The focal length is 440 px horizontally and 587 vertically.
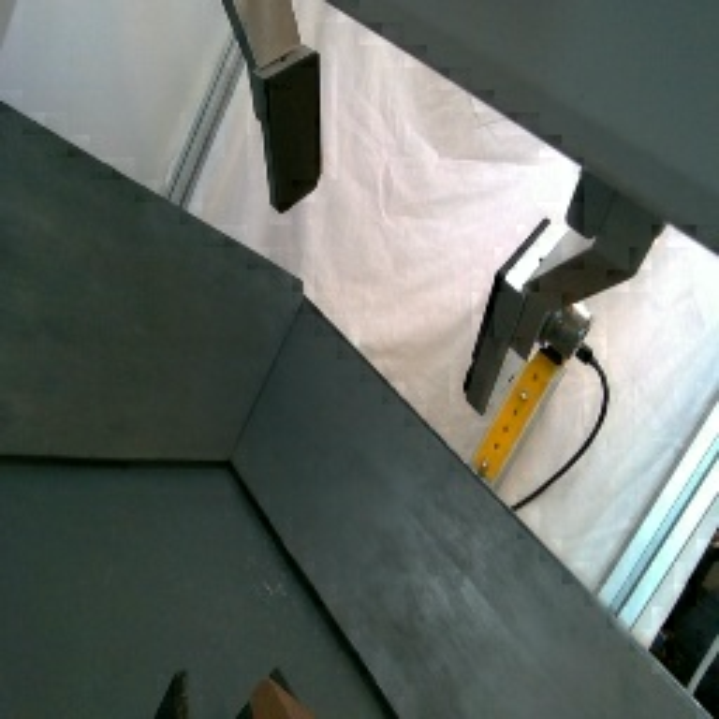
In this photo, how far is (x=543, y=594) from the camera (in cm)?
43.0

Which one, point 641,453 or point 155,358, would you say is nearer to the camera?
point 155,358

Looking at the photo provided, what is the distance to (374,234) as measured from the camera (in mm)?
711

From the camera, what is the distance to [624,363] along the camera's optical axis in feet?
1.733

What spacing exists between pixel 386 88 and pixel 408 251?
0.764 feet

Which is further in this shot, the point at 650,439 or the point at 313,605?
the point at 650,439

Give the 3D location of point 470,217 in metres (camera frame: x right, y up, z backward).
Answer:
(0.176, 0.161, -0.649)

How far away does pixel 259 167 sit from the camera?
33.60 inches

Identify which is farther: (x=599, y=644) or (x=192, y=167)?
(x=192, y=167)

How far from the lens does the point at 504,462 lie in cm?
54.1

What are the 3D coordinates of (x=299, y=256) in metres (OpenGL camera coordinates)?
(-0.090, 0.137, -0.763)

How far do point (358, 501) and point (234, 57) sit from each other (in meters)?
0.757

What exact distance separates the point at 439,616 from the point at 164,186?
875mm

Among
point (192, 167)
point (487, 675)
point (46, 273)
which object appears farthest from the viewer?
point (192, 167)

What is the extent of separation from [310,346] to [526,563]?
1.063 feet

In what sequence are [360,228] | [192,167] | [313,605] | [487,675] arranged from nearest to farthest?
[487,675] < [313,605] < [360,228] < [192,167]

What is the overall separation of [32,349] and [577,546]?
0.576m

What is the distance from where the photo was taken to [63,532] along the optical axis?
12.27 inches

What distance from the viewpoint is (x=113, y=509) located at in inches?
14.02

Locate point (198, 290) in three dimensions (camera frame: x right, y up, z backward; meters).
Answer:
(-0.168, 0.059, -0.482)

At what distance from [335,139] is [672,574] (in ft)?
2.187

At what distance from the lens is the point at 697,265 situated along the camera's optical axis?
1.685 feet

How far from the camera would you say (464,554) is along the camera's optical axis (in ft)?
1.472
